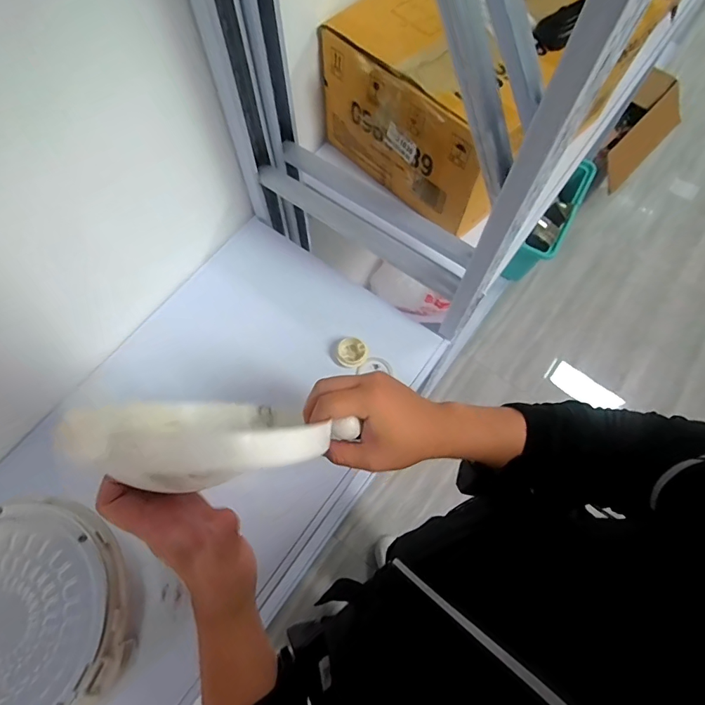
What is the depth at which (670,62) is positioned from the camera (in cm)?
205.0

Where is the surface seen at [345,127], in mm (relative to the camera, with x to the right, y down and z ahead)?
(-13, -385, 744)

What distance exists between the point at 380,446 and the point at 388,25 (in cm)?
61.0

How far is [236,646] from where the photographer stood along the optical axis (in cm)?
31.7

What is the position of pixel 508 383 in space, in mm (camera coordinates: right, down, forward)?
(618, 124, 1726)

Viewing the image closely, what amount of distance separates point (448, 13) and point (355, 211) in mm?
344

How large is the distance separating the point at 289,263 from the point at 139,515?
526 mm

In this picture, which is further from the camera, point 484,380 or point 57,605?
point 484,380

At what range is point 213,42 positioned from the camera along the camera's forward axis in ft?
1.614

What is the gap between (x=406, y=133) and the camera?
63.9 cm

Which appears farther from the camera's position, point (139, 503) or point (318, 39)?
point (318, 39)

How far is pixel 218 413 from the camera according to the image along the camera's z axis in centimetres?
44.3

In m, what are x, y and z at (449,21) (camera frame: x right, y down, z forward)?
(0.071, -0.241, 0.316)

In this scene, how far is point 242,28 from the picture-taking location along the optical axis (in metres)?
0.509

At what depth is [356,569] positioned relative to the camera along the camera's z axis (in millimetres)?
1412

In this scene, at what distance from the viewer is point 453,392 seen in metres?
1.784

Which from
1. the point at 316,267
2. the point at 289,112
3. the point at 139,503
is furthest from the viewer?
the point at 316,267

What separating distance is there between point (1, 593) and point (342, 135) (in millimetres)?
765

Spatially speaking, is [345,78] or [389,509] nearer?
[345,78]

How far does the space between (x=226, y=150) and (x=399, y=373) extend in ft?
1.468

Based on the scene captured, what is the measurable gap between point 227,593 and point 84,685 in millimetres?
171

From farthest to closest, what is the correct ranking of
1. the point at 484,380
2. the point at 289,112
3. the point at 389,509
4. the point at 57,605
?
the point at 484,380, the point at 389,509, the point at 289,112, the point at 57,605

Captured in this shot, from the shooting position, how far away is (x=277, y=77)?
23.52 inches
